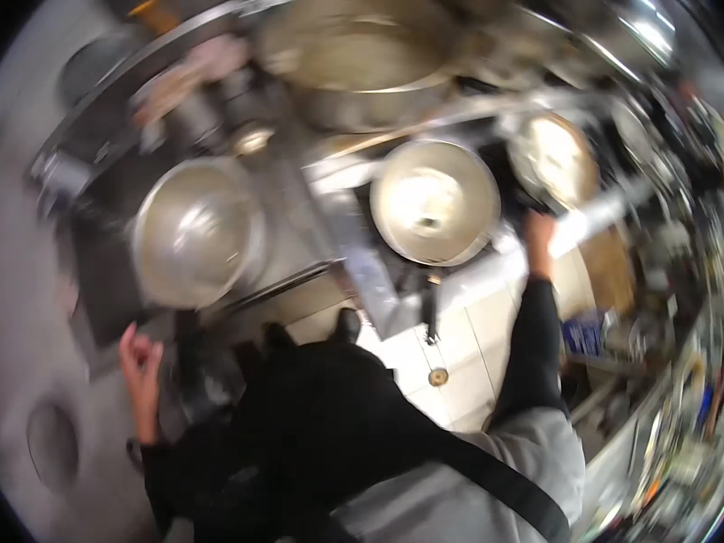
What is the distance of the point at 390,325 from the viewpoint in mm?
663

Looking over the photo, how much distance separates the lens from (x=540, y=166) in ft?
1.907

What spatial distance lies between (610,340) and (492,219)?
4.122ft

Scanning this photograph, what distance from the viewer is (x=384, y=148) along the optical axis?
637mm

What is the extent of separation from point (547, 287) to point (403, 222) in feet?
1.240

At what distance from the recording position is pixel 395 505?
145 mm

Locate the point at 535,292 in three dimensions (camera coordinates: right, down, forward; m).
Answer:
(0.322, 0.038, 0.446)

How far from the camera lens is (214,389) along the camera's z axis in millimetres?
1021

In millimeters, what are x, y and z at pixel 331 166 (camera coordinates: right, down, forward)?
(-80, -272, 687)

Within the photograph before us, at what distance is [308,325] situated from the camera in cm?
146.6

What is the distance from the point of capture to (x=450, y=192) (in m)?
0.629

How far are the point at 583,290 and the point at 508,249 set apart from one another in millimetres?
1329

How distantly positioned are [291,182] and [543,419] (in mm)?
594

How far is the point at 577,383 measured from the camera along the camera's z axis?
1255 millimetres

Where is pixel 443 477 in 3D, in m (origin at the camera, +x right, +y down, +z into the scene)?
(0.059, 0.154, 0.160)

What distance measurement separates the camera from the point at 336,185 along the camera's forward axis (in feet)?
2.286
